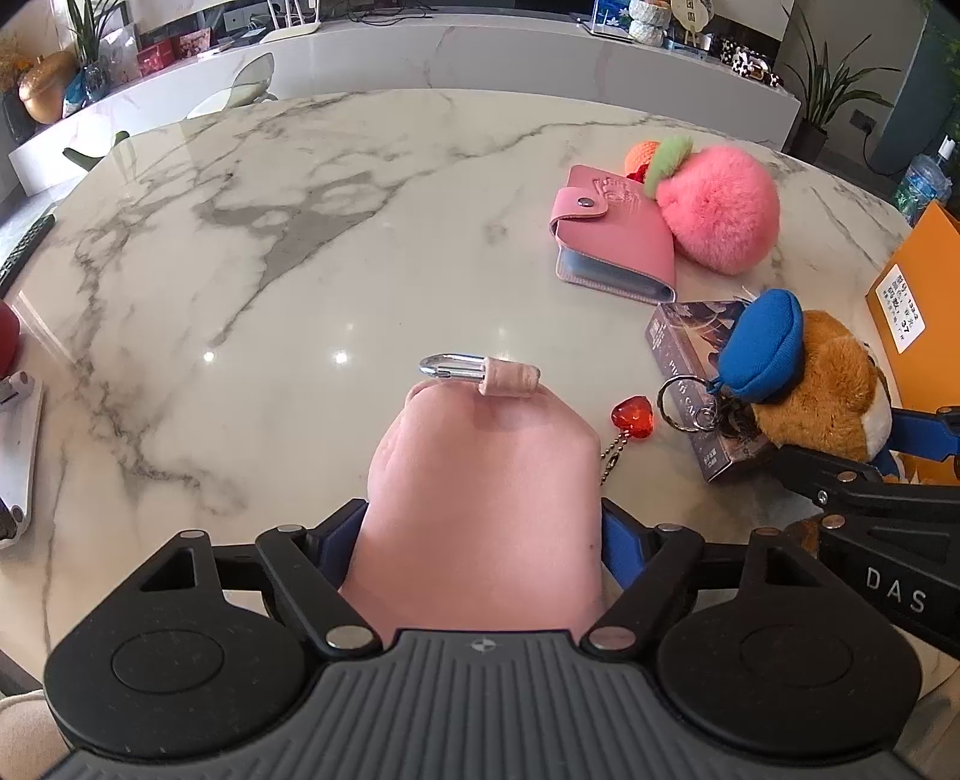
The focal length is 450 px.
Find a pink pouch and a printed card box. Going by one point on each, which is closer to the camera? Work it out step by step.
Pink pouch: at (480, 510), depth ≈ 12.2 cm
Printed card box: at (693, 367), depth ≈ 18.2 cm
Compare the depths: 12.2 < 18.2
Answer: pink pouch
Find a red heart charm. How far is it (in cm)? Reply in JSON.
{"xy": [632, 417], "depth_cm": 18.6}
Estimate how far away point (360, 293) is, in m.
0.23
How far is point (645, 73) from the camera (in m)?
1.06
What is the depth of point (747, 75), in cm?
100.4
